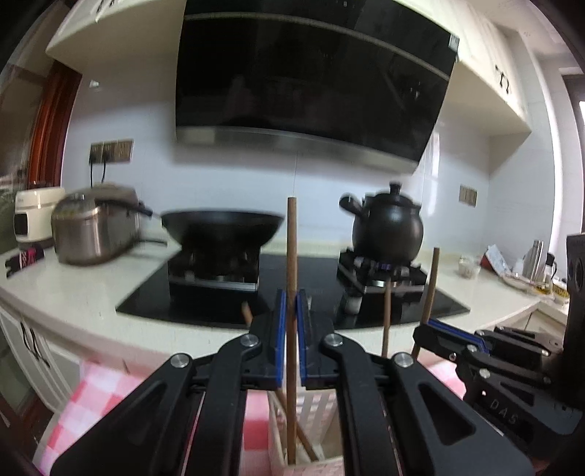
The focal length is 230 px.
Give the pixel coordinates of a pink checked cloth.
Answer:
(91, 395)

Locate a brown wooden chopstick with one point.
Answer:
[291, 238]

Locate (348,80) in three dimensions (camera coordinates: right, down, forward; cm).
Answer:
(17.3, -48.7, 54.5)

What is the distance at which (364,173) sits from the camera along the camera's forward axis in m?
0.847

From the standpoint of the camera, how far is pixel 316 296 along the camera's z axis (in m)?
0.484

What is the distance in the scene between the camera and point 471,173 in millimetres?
925

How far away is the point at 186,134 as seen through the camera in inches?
24.96

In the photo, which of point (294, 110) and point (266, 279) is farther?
point (294, 110)

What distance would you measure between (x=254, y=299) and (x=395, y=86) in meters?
0.748

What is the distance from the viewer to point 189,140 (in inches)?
25.78

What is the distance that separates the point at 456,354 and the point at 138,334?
0.382 metres

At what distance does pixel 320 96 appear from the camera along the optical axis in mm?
581

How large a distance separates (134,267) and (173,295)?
22.0 cm

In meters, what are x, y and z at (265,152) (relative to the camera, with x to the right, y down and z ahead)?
(-0.096, -0.322, 0.775)

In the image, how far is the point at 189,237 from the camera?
440 millimetres

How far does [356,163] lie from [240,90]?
518 millimetres

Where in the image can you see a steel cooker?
(95, 227)

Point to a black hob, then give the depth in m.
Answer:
[146,293], 0.377 m

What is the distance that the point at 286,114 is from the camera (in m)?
0.617

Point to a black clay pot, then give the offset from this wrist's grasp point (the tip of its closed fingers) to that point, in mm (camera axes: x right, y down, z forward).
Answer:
[388,227], offset (240, -69, 396)

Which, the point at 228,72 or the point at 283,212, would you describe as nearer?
the point at 228,72

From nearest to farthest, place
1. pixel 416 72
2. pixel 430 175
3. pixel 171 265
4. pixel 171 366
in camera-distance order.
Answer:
pixel 171 366 → pixel 171 265 → pixel 416 72 → pixel 430 175

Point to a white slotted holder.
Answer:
(280, 421)
